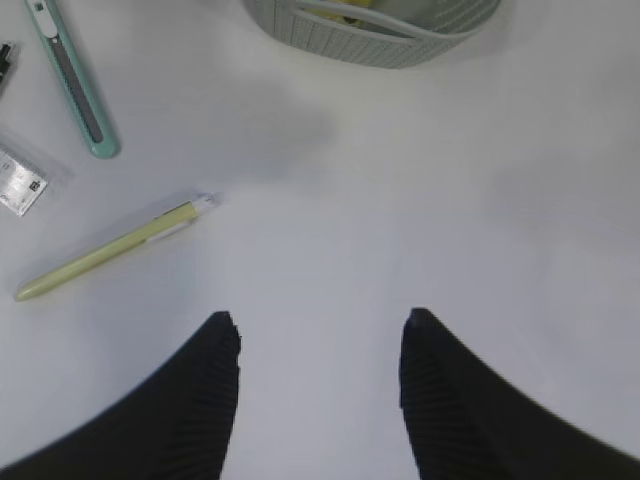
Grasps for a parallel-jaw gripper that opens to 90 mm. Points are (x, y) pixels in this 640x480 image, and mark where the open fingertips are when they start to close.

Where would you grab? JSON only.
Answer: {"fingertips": [[108, 223], [133, 268]]}

